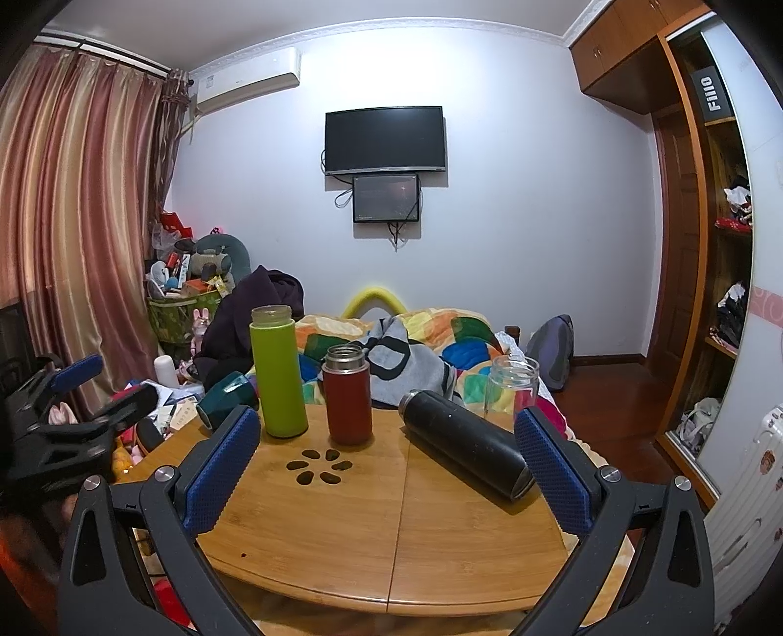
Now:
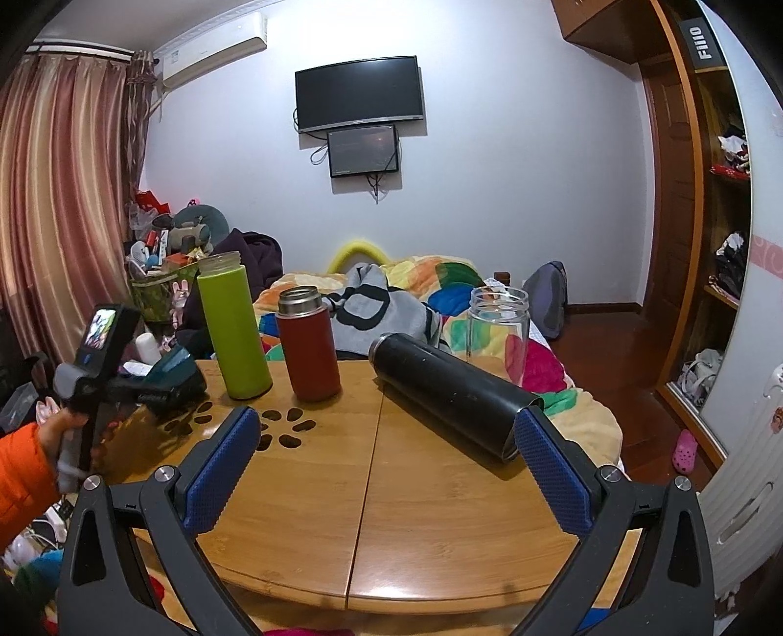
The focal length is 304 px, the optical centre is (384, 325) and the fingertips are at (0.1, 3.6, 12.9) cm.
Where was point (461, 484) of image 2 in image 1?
[478, 517]
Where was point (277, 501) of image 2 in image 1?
[325, 528]
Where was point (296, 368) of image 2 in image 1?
[335, 416]
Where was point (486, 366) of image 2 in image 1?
[498, 421]
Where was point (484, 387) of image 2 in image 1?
[499, 441]
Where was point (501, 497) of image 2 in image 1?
[512, 528]
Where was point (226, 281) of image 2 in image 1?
[279, 334]
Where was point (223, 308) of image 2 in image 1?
[273, 357]
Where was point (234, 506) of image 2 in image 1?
[288, 531]
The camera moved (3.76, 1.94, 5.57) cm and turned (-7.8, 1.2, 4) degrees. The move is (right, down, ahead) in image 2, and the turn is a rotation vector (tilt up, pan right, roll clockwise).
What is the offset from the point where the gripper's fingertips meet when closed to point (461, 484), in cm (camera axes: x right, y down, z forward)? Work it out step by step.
In image 1: (478, 517)
Lens distortion: too large to triangulate
Depth ~ 21.7 cm
Right of the camera ~ 6.2 cm
Down from the camera ~ 13.0 cm
Offset = (right, down, depth) - fingertips = (6.2, 13.0, 21.7) - (0.1, 3.6, 12.9) = (6.1, 9.4, 8.8) cm
Is that point where the fingertips would close? no
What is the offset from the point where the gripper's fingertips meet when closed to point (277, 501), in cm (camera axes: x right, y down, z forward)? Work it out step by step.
In image 1: (325, 528)
Lens distortion: too large to triangulate
Depth ~ 20.7 cm
Right of the camera ~ -8.8 cm
Down from the camera ~ 14.5 cm
Offset = (right, down, depth) - fingertips = (-8.8, 14.5, 20.7) - (0.1, 3.6, 12.9) = (-8.9, 10.9, 7.8) cm
Is that point where the fingertips would close? no
